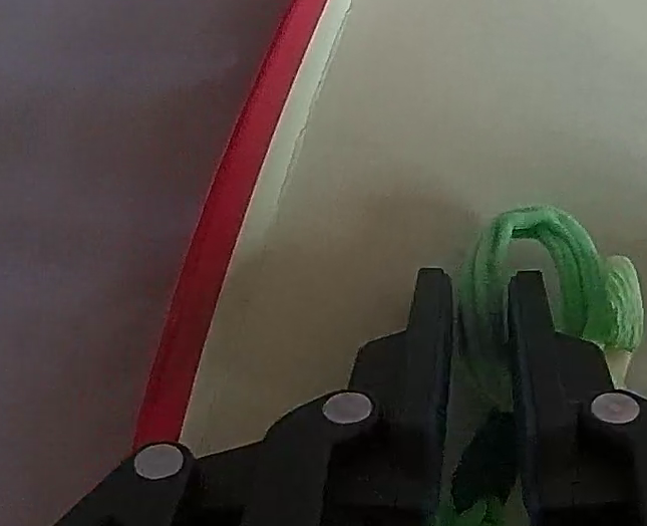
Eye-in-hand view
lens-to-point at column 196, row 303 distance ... 11.2 cm
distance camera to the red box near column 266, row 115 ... 12.3 cm
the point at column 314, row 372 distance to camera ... 13.0 cm
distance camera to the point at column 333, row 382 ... 13.0 cm
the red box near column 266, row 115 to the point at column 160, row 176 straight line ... 3.4 cm
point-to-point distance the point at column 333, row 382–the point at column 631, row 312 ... 6.3 cm
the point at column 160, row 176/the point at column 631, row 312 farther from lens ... the point at column 160, row 176
